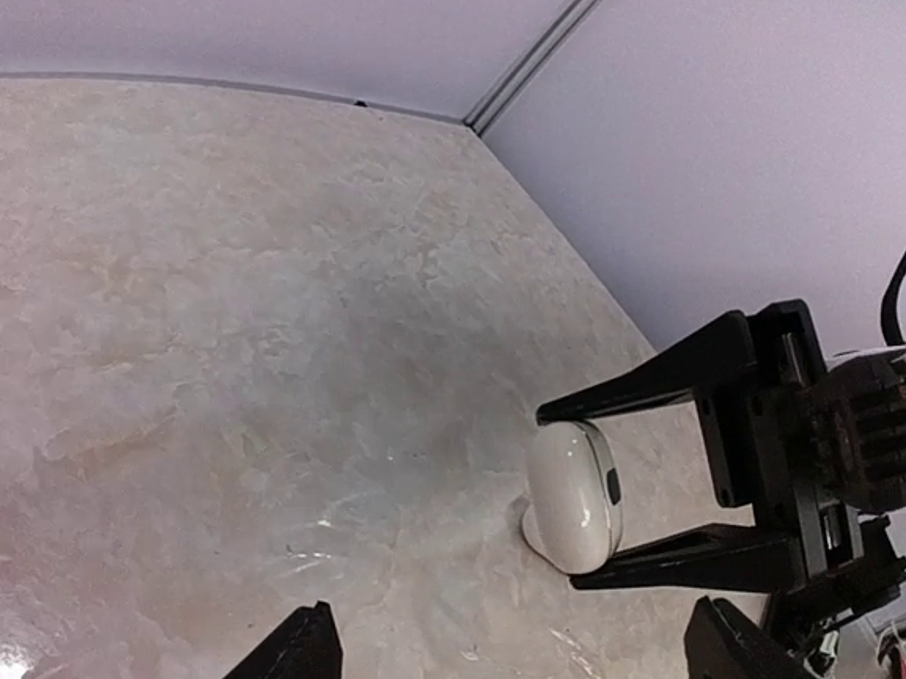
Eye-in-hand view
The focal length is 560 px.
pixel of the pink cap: Can't see any pink cap.
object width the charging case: 3 centimetres.
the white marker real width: White marker not visible.
